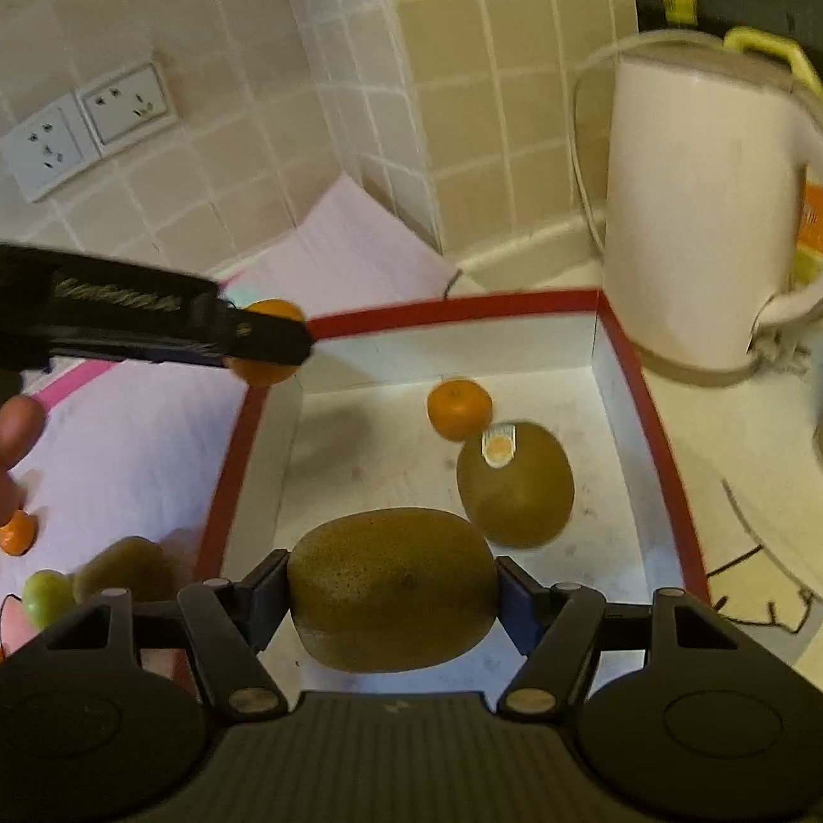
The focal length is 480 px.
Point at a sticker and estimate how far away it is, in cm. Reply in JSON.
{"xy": [499, 438], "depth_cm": 22.9}
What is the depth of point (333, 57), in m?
0.314
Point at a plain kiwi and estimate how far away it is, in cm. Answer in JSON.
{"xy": [390, 590], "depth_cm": 10.9}
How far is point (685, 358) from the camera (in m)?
0.298
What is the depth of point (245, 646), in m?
0.070
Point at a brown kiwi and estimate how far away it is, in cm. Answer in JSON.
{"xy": [520, 501], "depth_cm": 21.4}
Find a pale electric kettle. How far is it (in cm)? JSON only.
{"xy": [717, 135], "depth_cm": 17.3}
